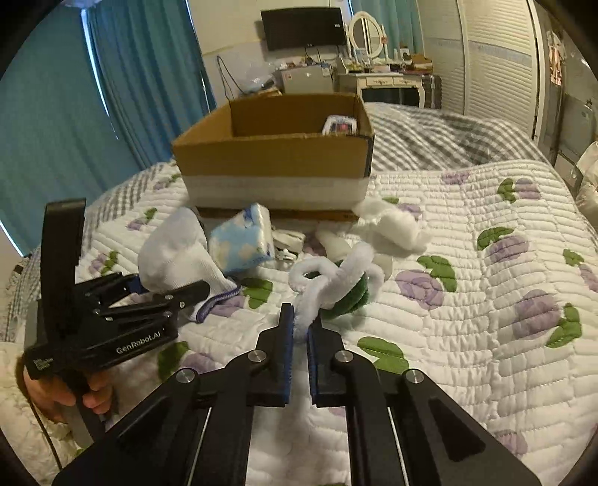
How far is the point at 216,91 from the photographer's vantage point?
1525mm

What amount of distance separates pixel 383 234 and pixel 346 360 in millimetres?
177

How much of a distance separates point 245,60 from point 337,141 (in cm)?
198.2

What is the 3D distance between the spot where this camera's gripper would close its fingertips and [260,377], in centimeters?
5.9

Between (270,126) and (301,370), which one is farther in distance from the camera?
(270,126)

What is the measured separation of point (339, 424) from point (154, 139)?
2.272 metres

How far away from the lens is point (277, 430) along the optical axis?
0.112 meters

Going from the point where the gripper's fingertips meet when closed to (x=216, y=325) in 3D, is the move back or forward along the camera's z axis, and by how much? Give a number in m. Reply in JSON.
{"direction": "forward", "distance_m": 0.044}

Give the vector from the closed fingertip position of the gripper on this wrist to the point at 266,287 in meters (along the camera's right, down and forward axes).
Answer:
(-0.031, -0.003, 0.081)

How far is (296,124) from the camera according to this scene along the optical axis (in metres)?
0.337

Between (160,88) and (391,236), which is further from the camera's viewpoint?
(160,88)

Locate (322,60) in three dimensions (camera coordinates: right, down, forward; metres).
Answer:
(0.215, -1.706, 1.532)

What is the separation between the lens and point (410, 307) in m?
0.167

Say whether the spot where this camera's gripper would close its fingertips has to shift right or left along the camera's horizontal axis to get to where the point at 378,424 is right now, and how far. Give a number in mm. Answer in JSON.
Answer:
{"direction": "right", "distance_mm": 20}

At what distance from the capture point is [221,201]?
0.255m

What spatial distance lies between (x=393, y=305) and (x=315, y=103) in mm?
311

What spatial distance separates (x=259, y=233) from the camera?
19.7cm

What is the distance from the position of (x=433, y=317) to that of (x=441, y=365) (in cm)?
4.2

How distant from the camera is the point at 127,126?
54.32 inches

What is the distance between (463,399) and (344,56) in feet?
7.663

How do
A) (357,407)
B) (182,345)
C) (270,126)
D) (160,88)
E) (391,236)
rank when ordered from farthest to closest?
(160,88) > (270,126) > (391,236) > (182,345) > (357,407)

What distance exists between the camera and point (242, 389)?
0.204ft

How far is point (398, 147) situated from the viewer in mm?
352

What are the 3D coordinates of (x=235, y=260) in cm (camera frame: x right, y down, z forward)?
(-5.8, 0.8, 20.5)

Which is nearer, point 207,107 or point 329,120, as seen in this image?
point 329,120

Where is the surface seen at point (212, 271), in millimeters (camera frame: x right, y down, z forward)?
(-77, 18, 196)

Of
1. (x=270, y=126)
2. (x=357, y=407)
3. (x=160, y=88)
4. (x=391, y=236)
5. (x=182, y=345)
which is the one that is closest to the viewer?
(x=357, y=407)
